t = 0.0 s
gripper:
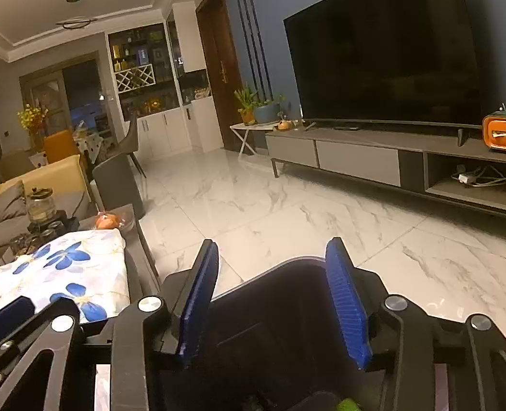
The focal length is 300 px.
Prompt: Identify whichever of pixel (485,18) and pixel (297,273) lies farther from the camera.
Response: Pixel (485,18).

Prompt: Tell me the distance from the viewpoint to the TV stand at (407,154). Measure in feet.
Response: About 4.0 ft.

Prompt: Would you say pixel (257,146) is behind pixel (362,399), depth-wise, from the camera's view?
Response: Yes.

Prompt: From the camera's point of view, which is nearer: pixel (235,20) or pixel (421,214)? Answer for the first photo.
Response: Pixel (421,214).

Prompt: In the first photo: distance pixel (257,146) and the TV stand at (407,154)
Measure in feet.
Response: About 7.7 ft.

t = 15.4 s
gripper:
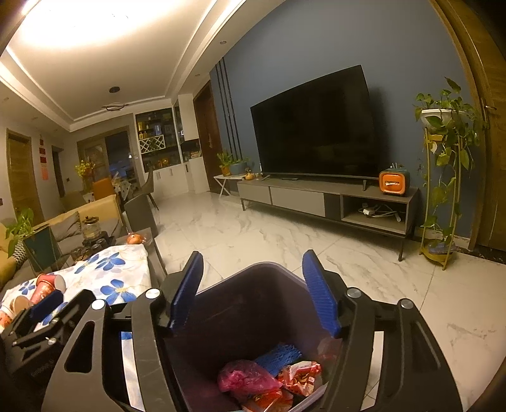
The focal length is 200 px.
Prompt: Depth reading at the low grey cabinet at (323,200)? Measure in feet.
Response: About 4.5 ft.

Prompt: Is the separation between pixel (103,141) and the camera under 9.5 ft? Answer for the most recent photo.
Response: No.

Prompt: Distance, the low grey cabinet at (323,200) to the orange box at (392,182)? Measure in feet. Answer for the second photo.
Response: About 1.8 ft.

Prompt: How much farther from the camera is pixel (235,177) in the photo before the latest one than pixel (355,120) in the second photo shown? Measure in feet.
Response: 5.5 ft.

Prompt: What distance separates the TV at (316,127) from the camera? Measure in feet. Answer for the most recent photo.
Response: About 4.9 ft.

